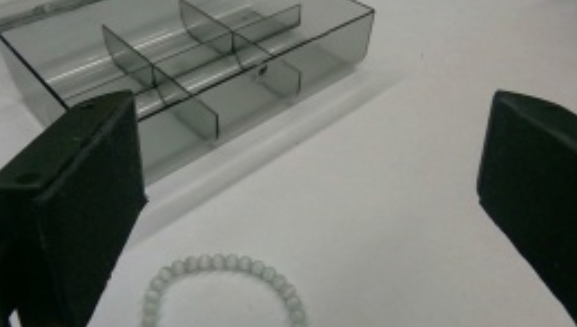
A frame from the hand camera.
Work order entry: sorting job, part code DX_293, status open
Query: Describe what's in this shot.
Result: Two dark gripper jaws are open over a pale surface with a clear divided container at the back and a string of pale round beads in front.
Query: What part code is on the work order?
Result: The part code is DX_293.
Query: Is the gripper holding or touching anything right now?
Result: No, the jaws are open with nothing between them.
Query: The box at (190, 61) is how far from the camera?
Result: 28.9 centimeters
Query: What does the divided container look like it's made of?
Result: Clear, smoky plastic
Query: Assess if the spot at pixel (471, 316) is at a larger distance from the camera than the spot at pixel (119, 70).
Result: No
